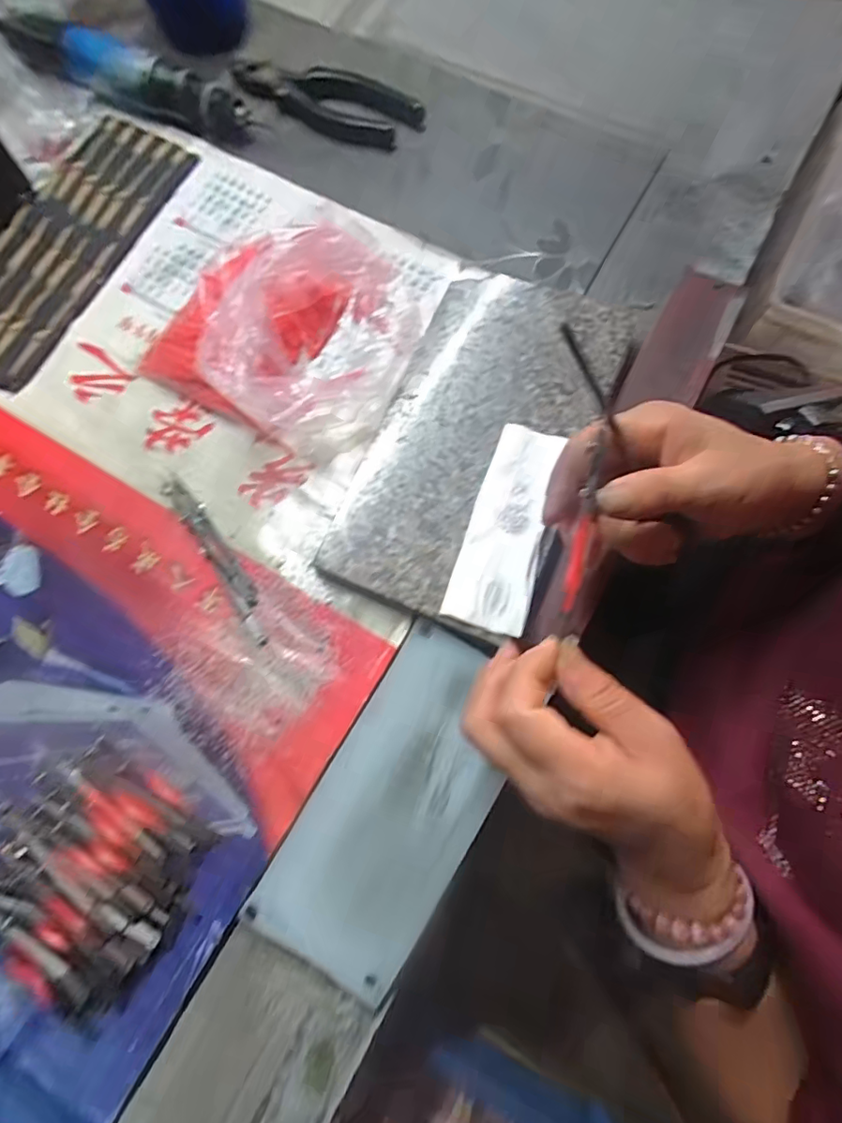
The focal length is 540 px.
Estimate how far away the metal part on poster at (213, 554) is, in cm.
36.3
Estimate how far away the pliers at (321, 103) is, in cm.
43.9
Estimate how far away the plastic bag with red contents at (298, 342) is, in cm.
37.0
